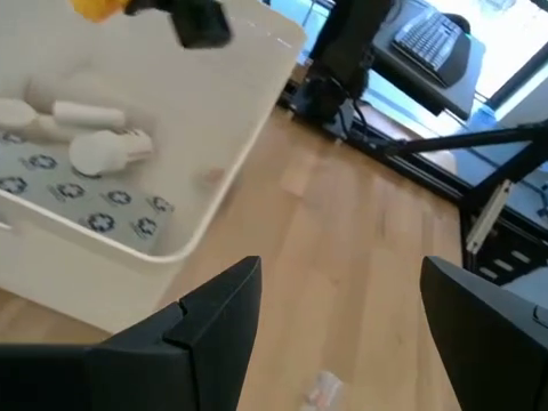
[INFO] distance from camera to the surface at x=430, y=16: 1.117 metres
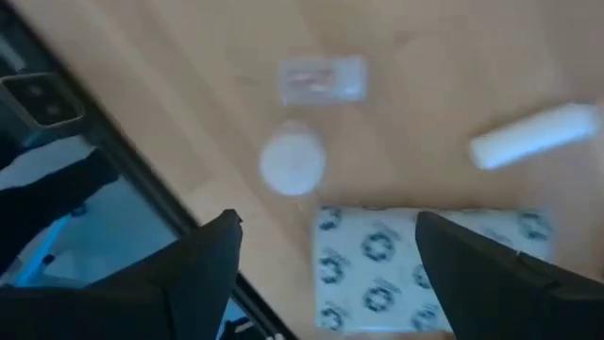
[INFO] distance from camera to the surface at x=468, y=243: 0.075 metres
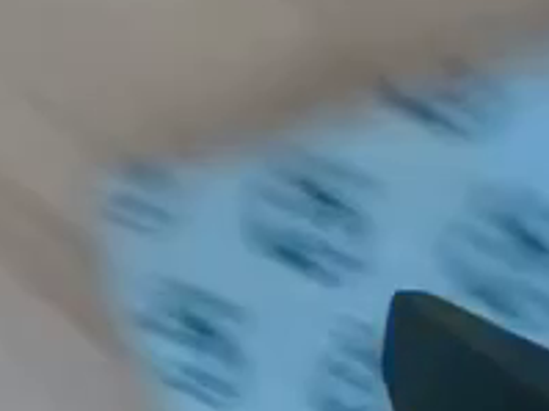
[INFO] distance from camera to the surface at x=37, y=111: 0.260 metres
